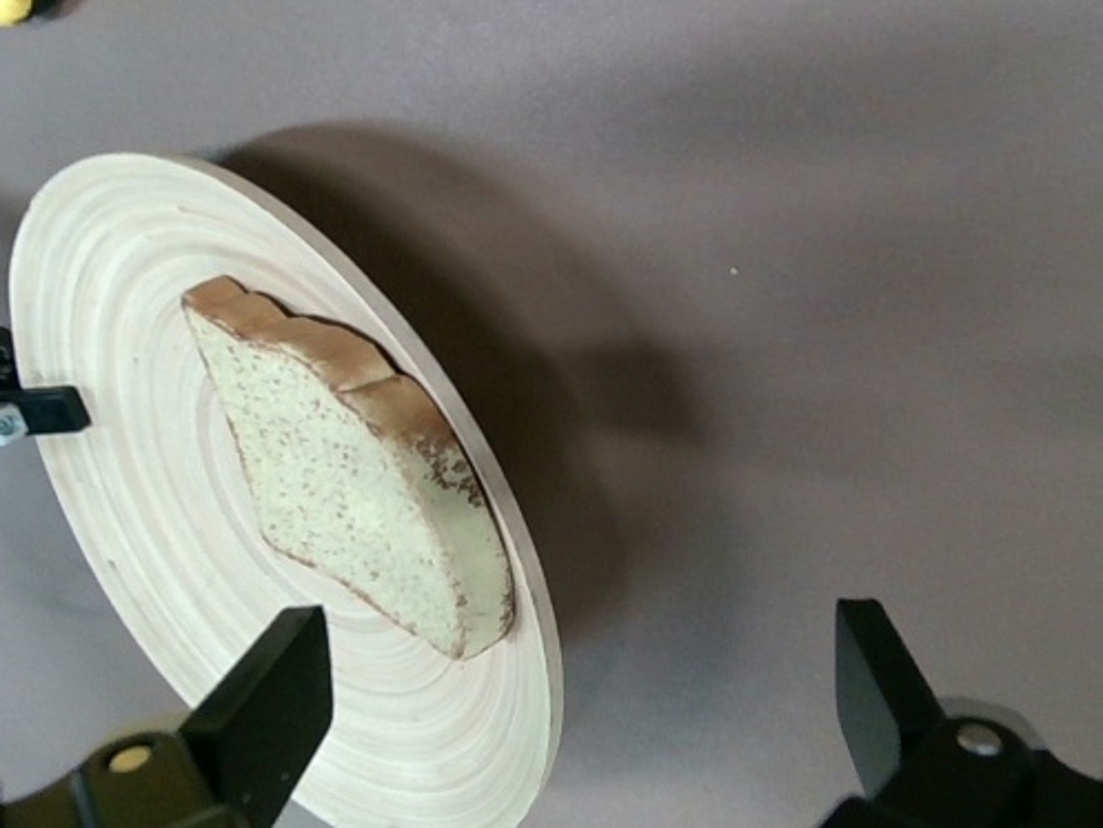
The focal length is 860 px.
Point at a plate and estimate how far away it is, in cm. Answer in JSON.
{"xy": [145, 502], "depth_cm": 39.4}
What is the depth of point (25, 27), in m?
0.36
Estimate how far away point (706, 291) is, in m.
0.26
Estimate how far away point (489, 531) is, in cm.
24.7
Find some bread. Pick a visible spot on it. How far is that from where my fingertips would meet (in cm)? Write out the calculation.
Where the fingertips would meet: at (583, 618), depth ≈ 16.4 cm
Bread: at (345, 469), depth ≈ 25.6 cm
Forward = object depth − fingertip depth = 25.6 − 16.4 = 9.2 cm
Right of the fingertips ≈ -7.7 cm
Down from the fingertips ≈ -1.1 cm
Distance = √(forward² + right² + down²) = √(9.2² + (-7.7)² + (-1.1)²) = 12.0 cm
